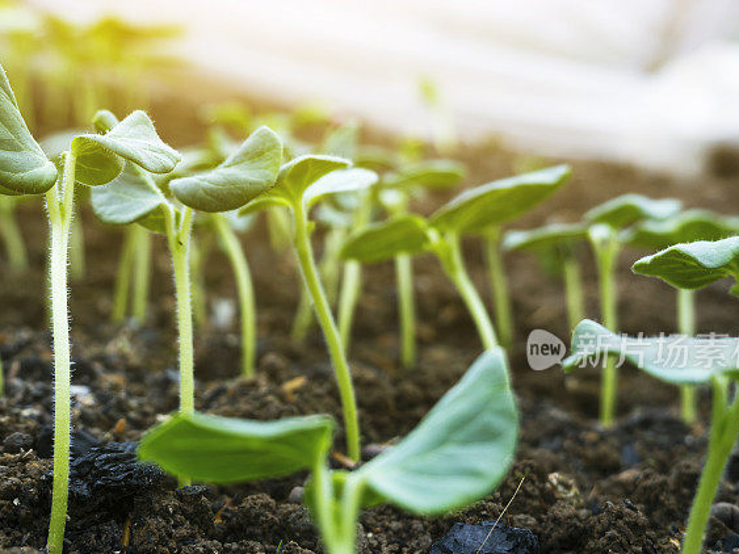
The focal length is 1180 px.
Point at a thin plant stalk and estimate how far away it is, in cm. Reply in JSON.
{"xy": [61, 348], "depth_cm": 19.7}
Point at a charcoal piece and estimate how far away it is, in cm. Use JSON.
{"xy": [109, 478], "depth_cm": 21.3}
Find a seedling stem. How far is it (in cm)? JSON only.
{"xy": [327, 327], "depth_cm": 23.1}
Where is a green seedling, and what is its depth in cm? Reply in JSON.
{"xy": [30, 172], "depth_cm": 18.9}
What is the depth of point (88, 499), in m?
0.211
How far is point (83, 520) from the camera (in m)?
0.212
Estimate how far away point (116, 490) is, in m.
0.213
